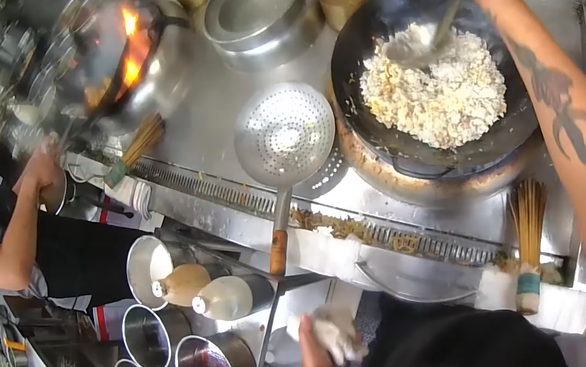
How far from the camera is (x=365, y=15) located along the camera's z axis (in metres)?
0.65

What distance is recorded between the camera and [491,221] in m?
0.66

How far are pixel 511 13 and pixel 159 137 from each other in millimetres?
1013

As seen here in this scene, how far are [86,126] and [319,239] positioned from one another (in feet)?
2.89

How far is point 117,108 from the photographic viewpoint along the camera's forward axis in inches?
39.44

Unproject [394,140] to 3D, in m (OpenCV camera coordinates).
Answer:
(0.197, -0.086, 0.626)

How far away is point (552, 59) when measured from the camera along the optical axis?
0.24 meters

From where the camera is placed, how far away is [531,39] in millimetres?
247

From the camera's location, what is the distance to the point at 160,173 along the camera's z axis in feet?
3.39

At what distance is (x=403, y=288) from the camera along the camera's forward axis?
620 millimetres

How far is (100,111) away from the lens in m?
0.97

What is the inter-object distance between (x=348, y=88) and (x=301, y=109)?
18.1 centimetres

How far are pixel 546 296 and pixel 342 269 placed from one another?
43.7cm

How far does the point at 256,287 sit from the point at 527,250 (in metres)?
0.58

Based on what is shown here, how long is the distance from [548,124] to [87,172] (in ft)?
4.47

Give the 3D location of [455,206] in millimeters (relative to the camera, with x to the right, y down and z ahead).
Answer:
(365, 54, 683)

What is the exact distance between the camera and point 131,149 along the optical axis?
989 mm

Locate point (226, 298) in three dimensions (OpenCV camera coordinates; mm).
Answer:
(-133, 212, 592)

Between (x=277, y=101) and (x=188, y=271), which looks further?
(x=277, y=101)
